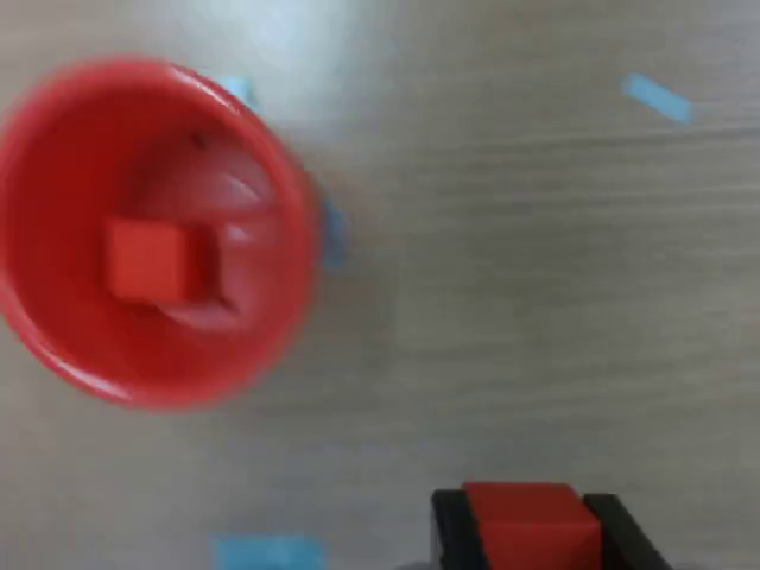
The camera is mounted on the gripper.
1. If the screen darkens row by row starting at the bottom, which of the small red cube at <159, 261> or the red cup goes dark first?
the small red cube
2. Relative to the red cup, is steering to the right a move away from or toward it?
away from
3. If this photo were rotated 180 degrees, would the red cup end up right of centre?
yes
